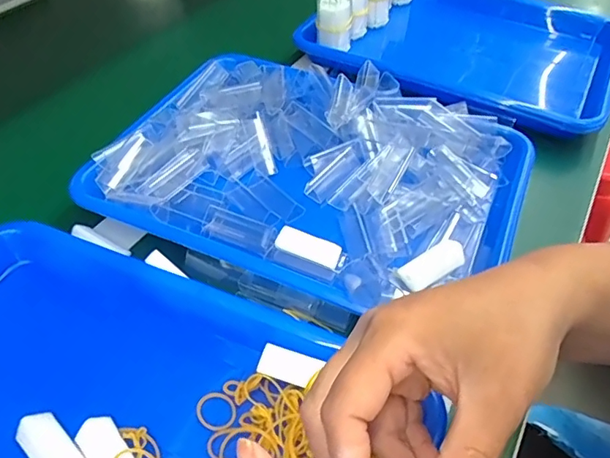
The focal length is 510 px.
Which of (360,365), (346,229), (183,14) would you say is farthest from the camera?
(183,14)

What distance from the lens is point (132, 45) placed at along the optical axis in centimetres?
164.5

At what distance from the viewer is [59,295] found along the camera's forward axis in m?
0.359

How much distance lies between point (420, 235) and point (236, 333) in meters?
0.158

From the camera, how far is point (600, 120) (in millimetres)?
472

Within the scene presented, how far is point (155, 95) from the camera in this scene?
1.754m

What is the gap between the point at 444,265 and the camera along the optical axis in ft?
1.165

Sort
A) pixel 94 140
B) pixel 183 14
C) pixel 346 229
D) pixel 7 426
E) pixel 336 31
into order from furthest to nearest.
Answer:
pixel 94 140 → pixel 183 14 → pixel 336 31 → pixel 346 229 → pixel 7 426

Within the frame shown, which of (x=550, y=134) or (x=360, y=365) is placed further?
(x=550, y=134)

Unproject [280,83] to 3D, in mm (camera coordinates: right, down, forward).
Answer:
(-23, -137, 479)

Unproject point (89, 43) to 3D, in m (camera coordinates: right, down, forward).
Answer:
(-0.683, -0.588, 1.615)

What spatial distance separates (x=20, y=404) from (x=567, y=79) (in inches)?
23.18

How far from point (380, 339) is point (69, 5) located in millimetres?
1679

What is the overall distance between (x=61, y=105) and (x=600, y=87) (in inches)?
65.92

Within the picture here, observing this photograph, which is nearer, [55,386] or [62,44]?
[55,386]

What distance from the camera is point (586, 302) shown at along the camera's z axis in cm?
22.0

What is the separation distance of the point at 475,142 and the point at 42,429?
0.378 meters

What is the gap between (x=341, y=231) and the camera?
0.400m

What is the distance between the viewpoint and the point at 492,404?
0.190 metres

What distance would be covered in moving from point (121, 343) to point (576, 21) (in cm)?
62.1

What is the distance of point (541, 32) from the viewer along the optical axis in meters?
0.628

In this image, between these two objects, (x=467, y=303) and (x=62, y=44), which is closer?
(x=467, y=303)

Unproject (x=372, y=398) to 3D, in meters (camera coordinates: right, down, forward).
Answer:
(0.026, 0.064, 0.193)
